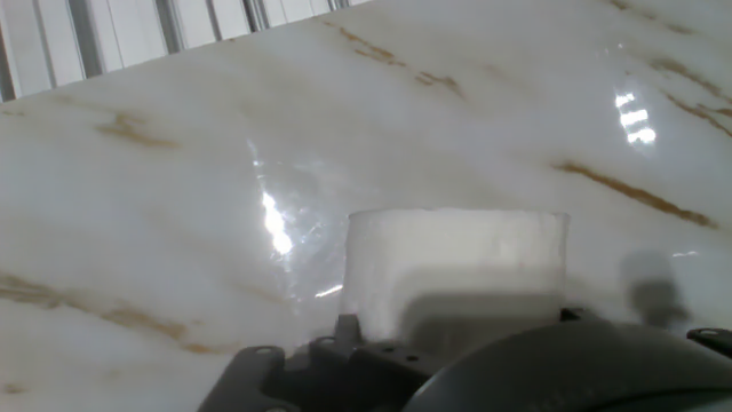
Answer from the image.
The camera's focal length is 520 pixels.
Looking at this photo, what's the depth of pixel 301,82? Tell me briefly.
About 27.8 cm.

Looking at this photo, what's the depth of pixel 292,189? Tell me briefly.
About 27.2 cm.

Looking at this photo, what's the depth of pixel 207,21? Tell me briefly.
About 28.0 cm.

Looking at this photo, what's the depth of pixel 337,185? Tell me briefly.
About 27.3 cm.

Looking at this photo, what's the depth of pixel 104,275? Tell me briefly.
About 26.4 cm.

Looking at this photo, what's the depth of pixel 166,135? Tell me briefly.
About 27.3 cm.

